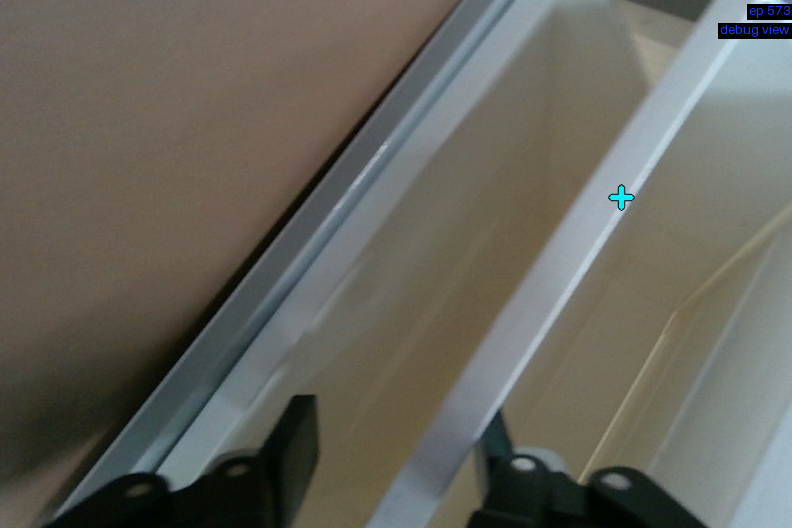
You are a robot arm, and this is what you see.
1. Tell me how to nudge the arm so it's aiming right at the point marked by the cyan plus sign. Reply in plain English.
Translate 0.067 metres to the right and 0.072 metres up.
